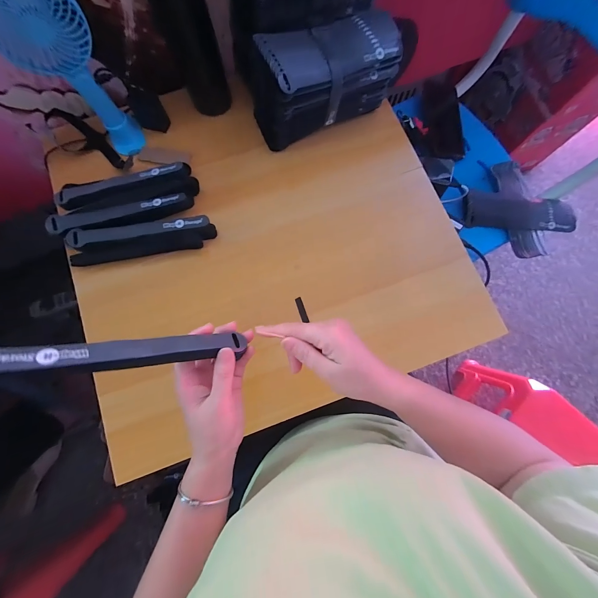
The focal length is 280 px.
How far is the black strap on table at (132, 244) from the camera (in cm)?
42.2
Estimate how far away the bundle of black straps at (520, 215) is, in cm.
52.8
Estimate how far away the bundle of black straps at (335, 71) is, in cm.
43.6
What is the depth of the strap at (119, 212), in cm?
42.1
